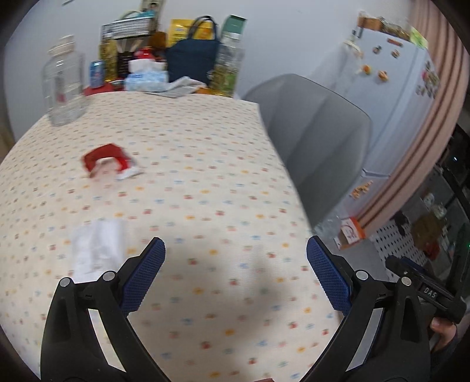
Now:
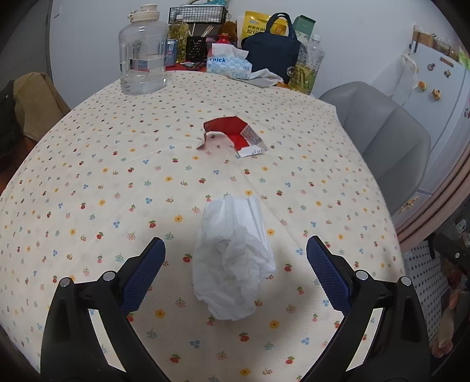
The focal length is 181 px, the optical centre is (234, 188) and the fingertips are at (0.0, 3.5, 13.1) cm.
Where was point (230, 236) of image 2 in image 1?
[89, 255]
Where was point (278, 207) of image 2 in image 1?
[143, 225]
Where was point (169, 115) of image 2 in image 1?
[77, 146]
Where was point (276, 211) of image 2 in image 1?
[140, 229]
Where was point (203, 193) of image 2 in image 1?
[84, 218]
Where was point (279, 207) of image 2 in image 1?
[144, 225]
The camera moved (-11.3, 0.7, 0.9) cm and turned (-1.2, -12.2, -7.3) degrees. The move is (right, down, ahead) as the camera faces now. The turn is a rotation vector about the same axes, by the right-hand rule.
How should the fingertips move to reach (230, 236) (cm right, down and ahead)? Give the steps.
Same point in image 1: (89, 255)
Lens distortion: too large to triangulate
Depth ≈ 14.1 cm
Right of the camera ≈ -0.4 cm
Down from the camera ≈ 3.9 cm
Offset = (right, down, depth) − fingertips = (-0.4, 3.9, 14.1) − (0.0, 3.5, 13.1) = (-0.4, 0.4, 1.0) cm
Would the fingertips close on that exact spot? maybe
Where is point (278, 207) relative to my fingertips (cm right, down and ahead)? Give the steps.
Same point in image 1: (143, 225)
Lens distortion: too large to triangulate
Depth ≈ 19.0 cm
Right of the camera = (x − centre x) × depth / focal length = (278 − 234) × 19.0 / 181 = 4.6 cm
Down from the camera = (y − centre y) × depth / focal length = (207 − 188) × 19.0 / 181 = 2.0 cm
Offset = (right, down, depth) − fingertips = (4.6, 2.0, 19.0) − (0.0, 3.5, 13.1) = (4.6, -1.5, 5.9) cm
Would the fingertips close on that exact spot? no
